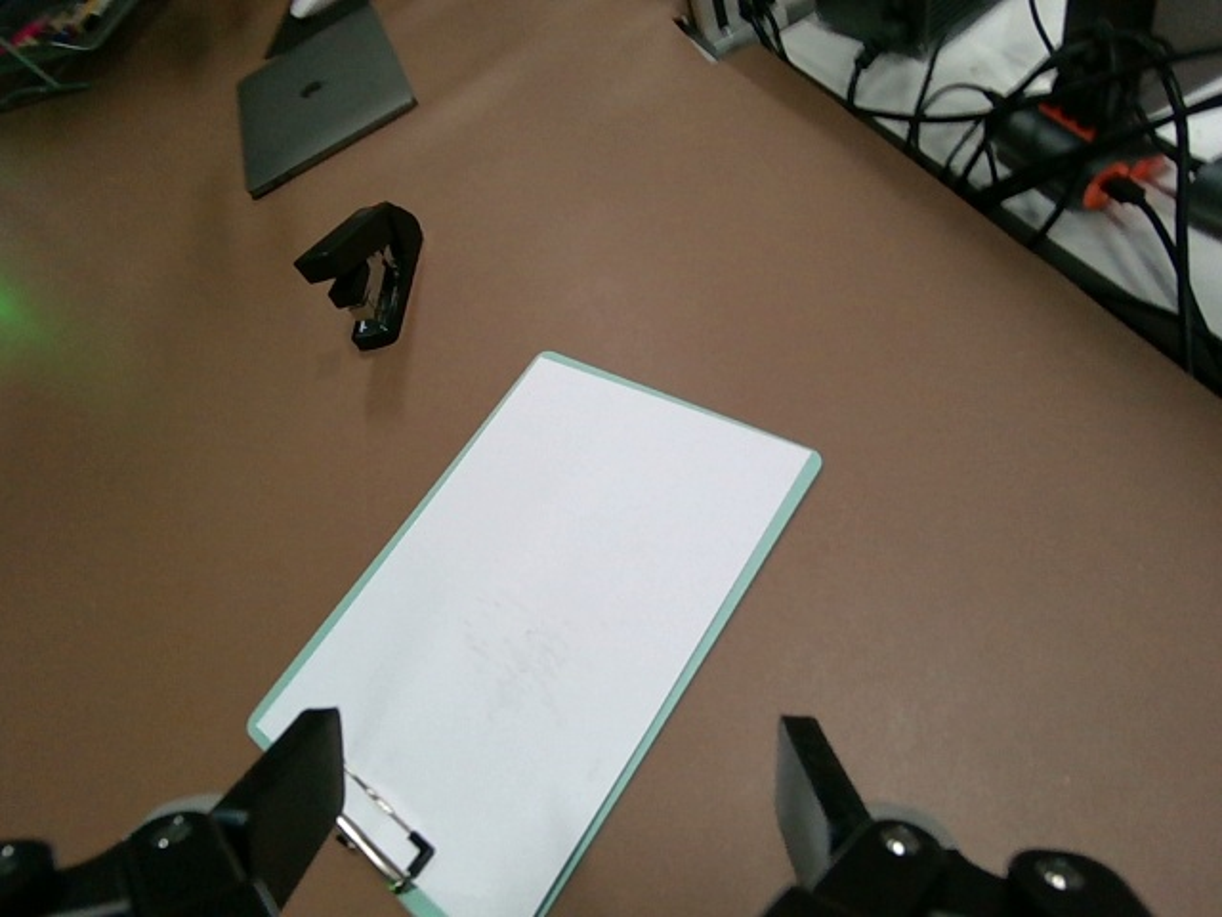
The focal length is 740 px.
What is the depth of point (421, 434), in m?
0.53
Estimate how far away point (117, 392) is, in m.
0.69
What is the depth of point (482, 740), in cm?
38.7
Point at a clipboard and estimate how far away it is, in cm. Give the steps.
Location: (506, 660)
Edges: (370, 859), (662, 393)
Apparent size = √((662 - 370)² + (859 - 393)²) = 550 px
True size ≈ 30.6 cm
Distance = focal length × true size / apparent size = 740 × 30.6 / 550 = 41.2 cm
